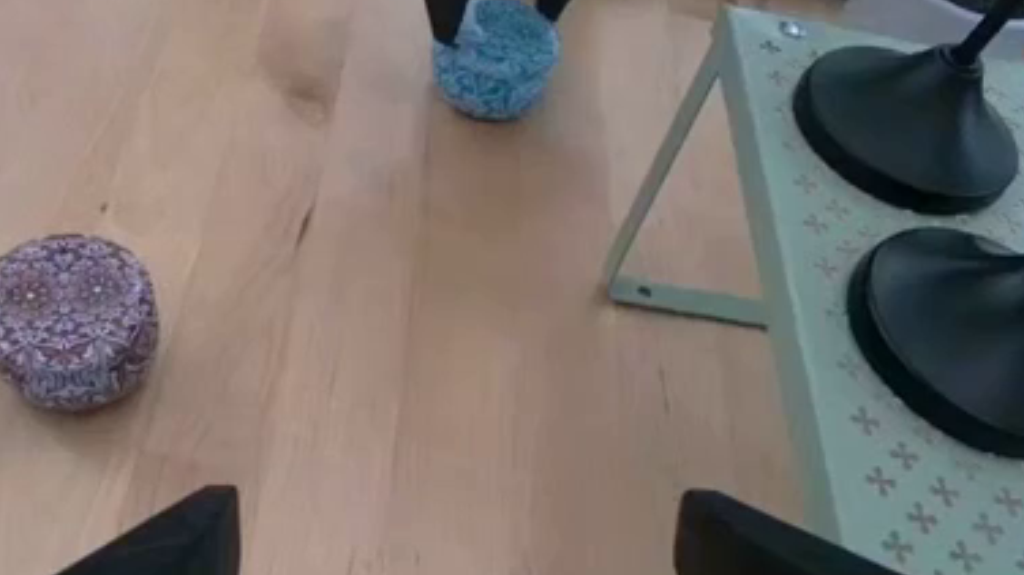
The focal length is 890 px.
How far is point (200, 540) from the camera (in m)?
0.089
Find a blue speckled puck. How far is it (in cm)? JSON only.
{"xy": [494, 66], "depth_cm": 42.7}
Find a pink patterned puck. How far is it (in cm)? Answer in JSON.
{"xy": [66, 312], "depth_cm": 30.2}
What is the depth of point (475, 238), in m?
0.405
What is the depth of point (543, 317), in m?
0.385
